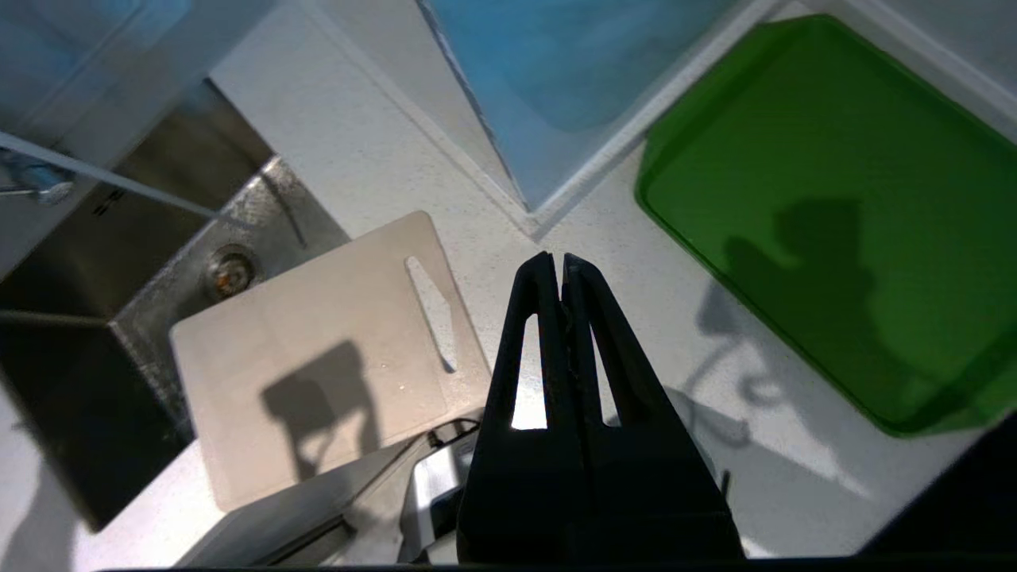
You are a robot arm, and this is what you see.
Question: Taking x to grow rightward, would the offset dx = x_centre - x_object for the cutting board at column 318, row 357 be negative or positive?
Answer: Positive.

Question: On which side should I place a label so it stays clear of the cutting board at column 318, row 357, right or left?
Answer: Right.

